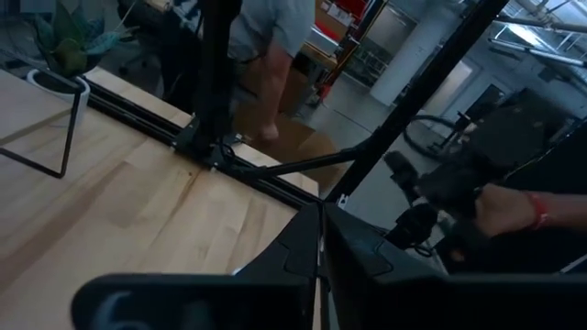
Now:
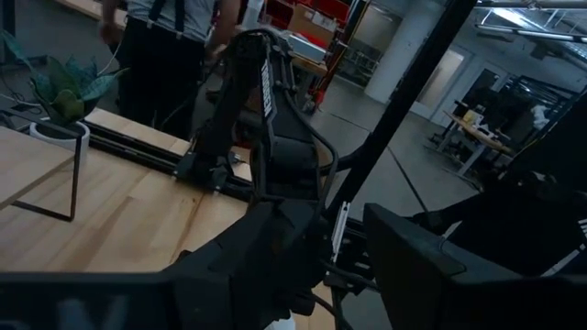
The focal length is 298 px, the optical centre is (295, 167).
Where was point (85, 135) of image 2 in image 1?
[85, 92]
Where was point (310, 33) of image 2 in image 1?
[324, 24]
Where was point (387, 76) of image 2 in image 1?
[394, 79]
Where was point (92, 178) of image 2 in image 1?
[87, 137]
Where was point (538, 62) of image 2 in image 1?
[545, 85]
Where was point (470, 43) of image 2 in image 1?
[481, 57]
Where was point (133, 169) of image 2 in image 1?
[131, 134]
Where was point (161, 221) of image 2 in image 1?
[155, 190]
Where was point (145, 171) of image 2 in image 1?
[143, 138]
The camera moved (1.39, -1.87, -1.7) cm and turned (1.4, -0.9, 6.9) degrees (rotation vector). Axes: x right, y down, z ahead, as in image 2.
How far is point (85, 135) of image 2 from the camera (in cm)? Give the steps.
In image 1: (85, 92)
Lens distortion: small
Without the rotation = (85, 92) rotated by (-1.4, 0.9, -6.9) degrees = (86, 125)
Disparity in y = 125 - 135 = -10 px
Pixels from centre = 125 - 167 = -42 px
Depth = (focal length · move down - pixels from centre · move ahead) / disparity = (298 · (-1.87) - (-42) · (-1.7)) / (-10) = (-557.26 - 71.4) / (-10) = -628.66 / (-10) = 62.9 cm
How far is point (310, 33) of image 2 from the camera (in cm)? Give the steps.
In image 1: (324, 24)
Lens distortion: small
Without the rotation = (324, 24) rotated by (-1.4, 0.9, -6.9) degrees = (312, 30)
Disparity in y = 30 - 33 = -3 px, too small to triangulate
Depth ≈ 290.8 cm
